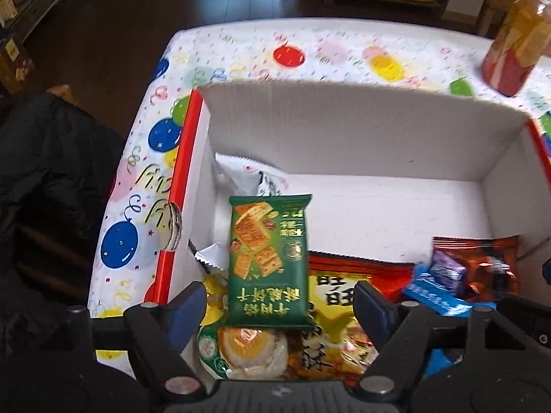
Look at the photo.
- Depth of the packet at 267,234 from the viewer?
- about 8.0 in
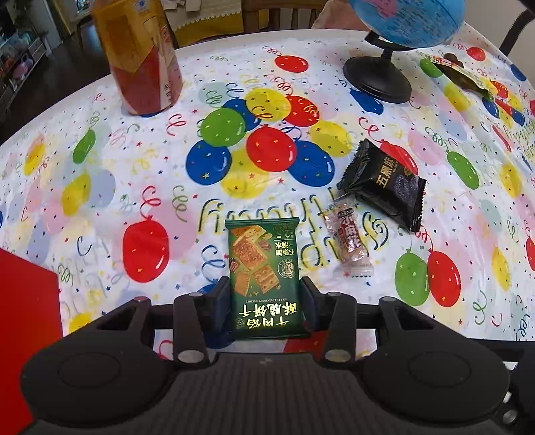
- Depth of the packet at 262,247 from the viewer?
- about 6.4 in
